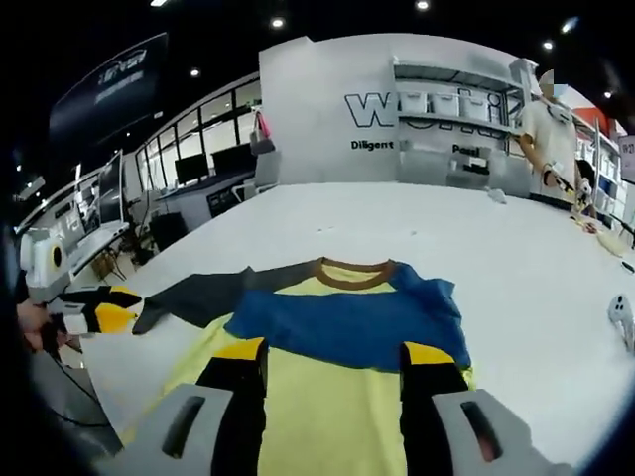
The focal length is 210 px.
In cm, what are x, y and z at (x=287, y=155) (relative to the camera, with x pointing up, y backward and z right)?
(127.1, -261.8, -57.0)

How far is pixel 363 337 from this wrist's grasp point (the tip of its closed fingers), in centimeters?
11.2

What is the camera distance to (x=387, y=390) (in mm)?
165

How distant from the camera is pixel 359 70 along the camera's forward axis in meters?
1.91

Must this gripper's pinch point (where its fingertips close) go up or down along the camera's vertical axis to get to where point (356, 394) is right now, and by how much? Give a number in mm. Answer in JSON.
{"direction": "down", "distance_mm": 86}

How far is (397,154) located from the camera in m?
1.79

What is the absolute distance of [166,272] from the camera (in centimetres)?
40.2

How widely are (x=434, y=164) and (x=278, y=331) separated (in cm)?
191.6

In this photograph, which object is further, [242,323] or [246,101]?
[246,101]

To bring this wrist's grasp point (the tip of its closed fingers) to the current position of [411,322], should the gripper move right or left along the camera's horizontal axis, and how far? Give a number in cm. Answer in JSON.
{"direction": "right", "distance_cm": 9.0}

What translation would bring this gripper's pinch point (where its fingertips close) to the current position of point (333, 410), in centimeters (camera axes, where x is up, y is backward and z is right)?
(-9.5, -2.6, -0.7)

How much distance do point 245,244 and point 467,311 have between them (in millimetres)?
481

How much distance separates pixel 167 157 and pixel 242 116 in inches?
106.49

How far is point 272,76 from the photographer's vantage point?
2.07 meters

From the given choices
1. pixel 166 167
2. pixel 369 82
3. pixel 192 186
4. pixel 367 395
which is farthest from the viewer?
pixel 166 167

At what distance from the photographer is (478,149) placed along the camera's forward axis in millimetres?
1921

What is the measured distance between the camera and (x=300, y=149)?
255.8 cm

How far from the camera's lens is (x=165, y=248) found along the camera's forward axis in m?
2.13

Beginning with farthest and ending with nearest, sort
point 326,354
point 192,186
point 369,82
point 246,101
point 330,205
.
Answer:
point 246,101 > point 192,186 > point 369,82 > point 330,205 > point 326,354

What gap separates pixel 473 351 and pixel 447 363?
0.552ft

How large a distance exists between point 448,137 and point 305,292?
105.44 inches

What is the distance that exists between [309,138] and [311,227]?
2.38 metres

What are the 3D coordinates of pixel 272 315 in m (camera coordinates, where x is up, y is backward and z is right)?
(-0.091, -0.266, -0.076)

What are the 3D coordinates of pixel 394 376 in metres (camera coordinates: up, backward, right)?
(-0.130, -0.178, 0.066)

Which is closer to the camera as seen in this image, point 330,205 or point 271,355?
point 271,355

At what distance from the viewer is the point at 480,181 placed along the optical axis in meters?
1.67
